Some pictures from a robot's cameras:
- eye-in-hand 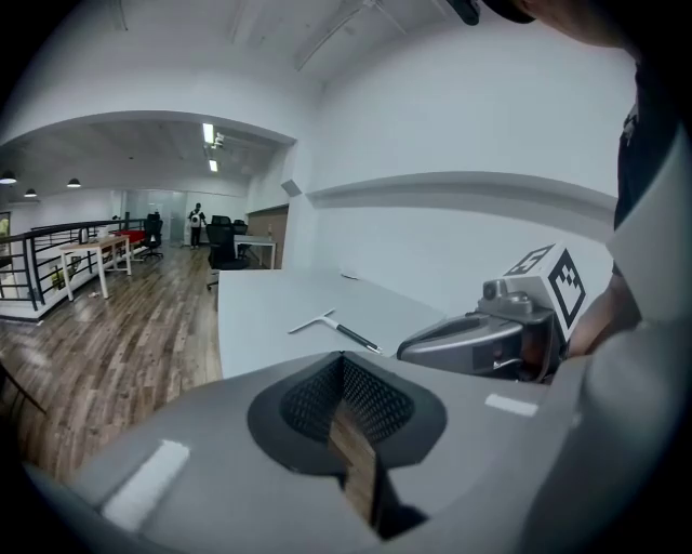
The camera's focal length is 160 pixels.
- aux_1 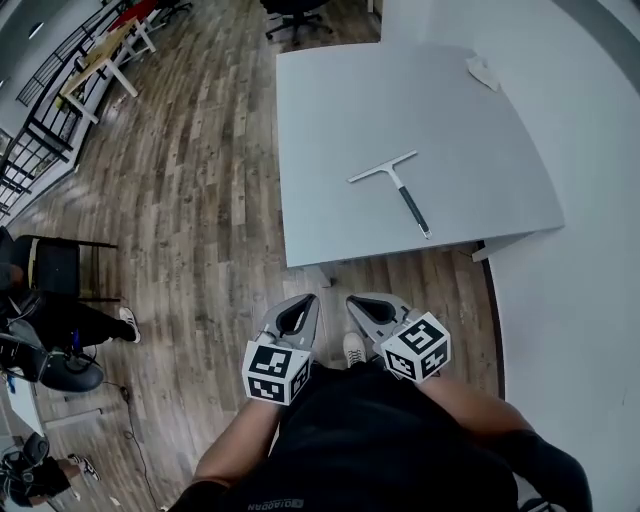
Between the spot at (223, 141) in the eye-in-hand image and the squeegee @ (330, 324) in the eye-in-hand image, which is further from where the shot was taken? The spot at (223, 141) in the eye-in-hand image
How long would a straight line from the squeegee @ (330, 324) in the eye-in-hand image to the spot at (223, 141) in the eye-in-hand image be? 4.37 m
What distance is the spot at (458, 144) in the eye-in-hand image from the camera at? 0.60 m
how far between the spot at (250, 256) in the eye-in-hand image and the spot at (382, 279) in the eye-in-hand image 4.49 m
